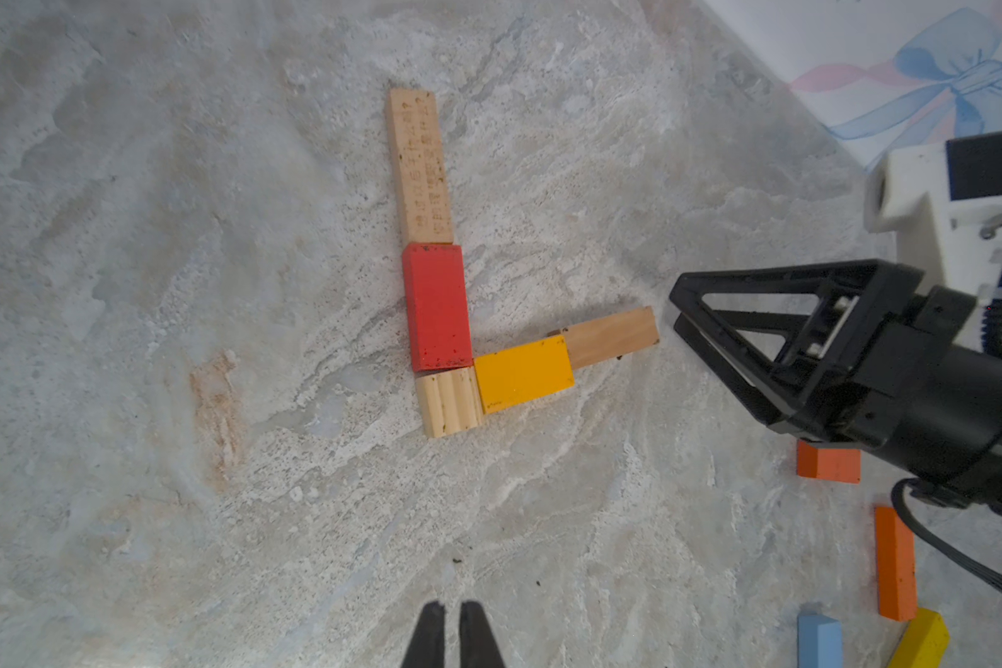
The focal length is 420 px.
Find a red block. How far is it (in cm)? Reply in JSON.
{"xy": [437, 307], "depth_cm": 21.5}
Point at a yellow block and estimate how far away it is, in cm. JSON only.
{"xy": [524, 376], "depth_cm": 23.2}
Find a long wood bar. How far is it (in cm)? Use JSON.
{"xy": [420, 167], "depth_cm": 21.6}
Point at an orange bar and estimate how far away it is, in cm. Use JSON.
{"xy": [895, 562], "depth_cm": 37.0}
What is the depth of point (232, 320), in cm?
19.2
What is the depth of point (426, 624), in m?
0.08
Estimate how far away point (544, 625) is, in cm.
24.4
